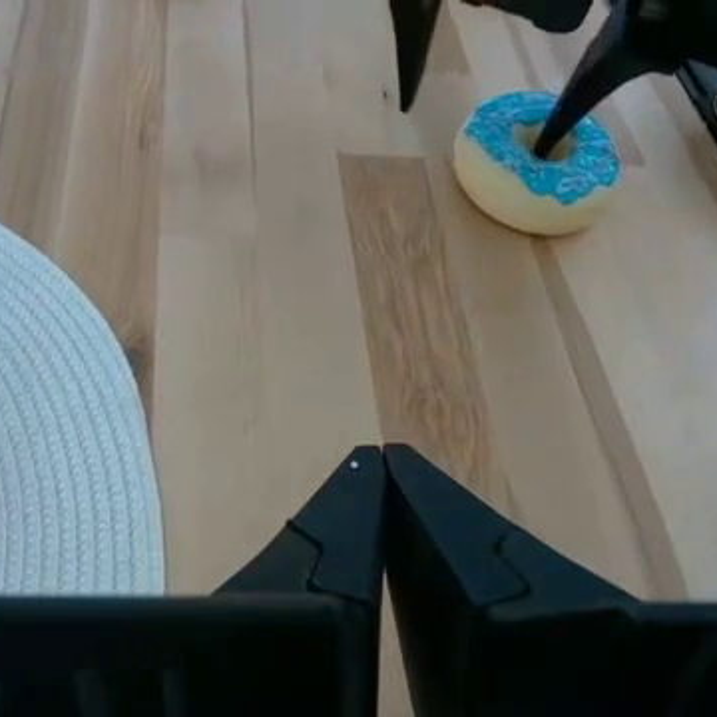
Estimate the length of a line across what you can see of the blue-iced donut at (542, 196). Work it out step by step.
Physical span ~ 7.7 cm
Edges: (467, 123), (603, 205)
Span in the image = sqrt((603 - 467)**2 + (205 - 123)**2) = 159 px
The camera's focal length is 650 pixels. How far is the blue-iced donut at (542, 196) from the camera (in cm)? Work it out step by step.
Distance from the camera = focal length * physical span / span in the image = 650 * 7.7 / 159 = 31.5 cm
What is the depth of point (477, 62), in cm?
38.9
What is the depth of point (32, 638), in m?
0.036
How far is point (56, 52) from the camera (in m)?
0.342
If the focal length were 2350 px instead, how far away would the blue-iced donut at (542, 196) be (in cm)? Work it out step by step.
Distance from the camera = focal length * physical span / span in the image = 2350 * 7.7 / 159 = 113.8 cm
